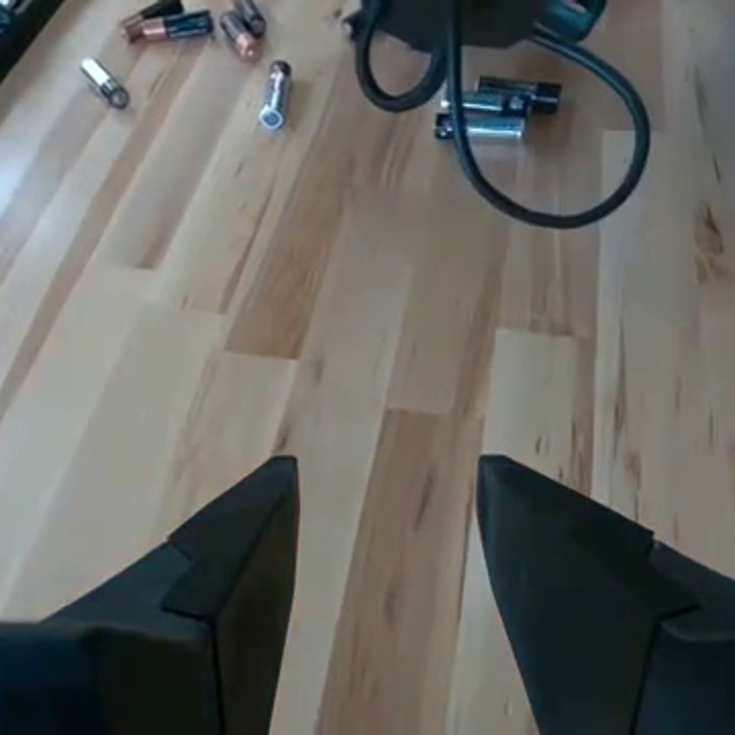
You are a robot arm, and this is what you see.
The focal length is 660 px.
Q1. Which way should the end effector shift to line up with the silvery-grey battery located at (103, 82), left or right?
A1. left

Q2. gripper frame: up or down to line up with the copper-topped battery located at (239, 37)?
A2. up

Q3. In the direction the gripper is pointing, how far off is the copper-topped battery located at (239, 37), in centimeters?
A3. 40.7

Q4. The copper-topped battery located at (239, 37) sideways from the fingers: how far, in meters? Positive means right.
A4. -0.079

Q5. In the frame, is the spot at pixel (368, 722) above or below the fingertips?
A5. Below

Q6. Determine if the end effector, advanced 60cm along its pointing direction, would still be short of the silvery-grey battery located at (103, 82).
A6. No

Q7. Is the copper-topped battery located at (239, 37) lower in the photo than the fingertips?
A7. No

